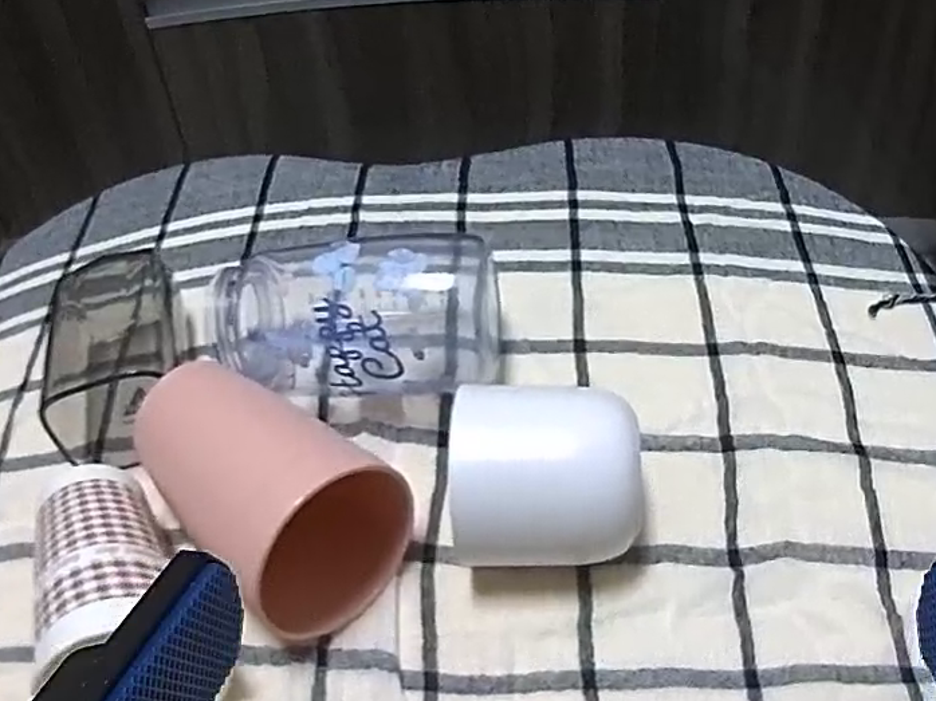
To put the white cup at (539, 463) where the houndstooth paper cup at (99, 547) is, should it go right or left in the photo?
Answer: left
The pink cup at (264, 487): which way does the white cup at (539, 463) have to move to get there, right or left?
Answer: left
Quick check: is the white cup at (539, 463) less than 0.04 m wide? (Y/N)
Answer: N
